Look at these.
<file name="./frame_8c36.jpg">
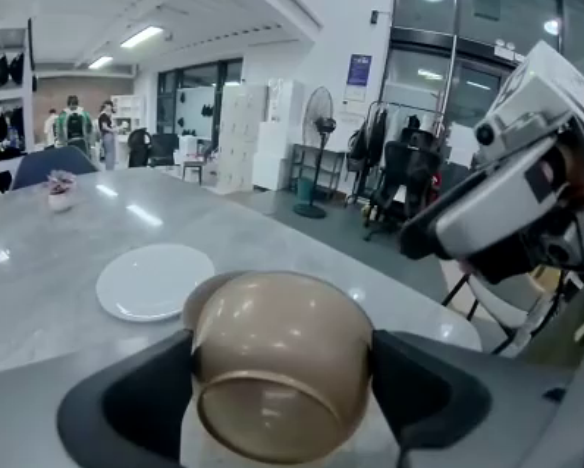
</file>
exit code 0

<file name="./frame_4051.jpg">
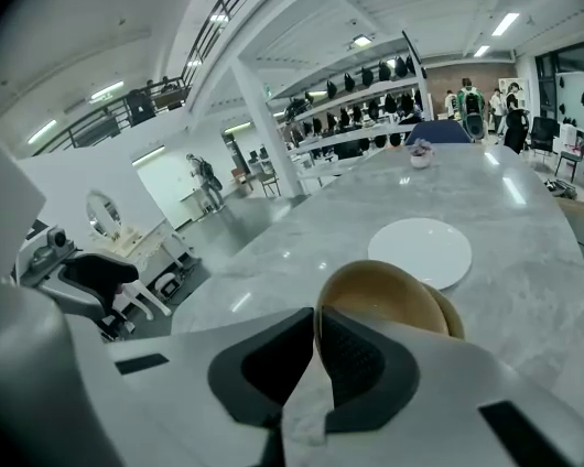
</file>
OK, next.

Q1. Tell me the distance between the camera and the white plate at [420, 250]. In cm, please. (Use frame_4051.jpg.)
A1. 20.2

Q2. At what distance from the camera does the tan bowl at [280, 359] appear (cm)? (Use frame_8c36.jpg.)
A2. 6.2

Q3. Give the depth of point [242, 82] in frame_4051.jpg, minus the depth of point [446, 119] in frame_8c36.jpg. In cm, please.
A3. -56.7

